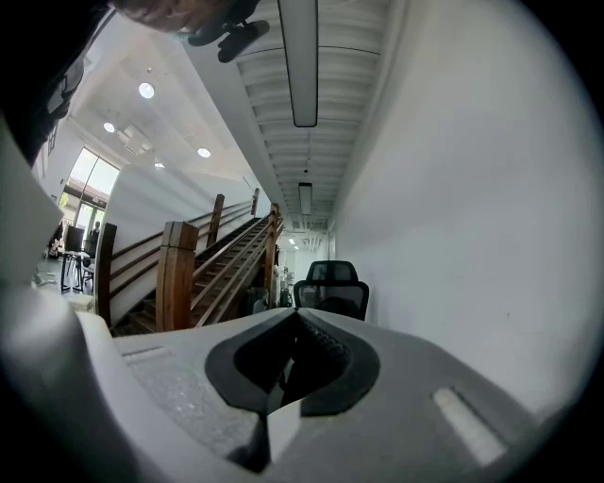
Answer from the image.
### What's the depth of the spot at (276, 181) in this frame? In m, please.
2.29

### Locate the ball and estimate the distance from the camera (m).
not in frame

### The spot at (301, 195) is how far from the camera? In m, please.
2.29

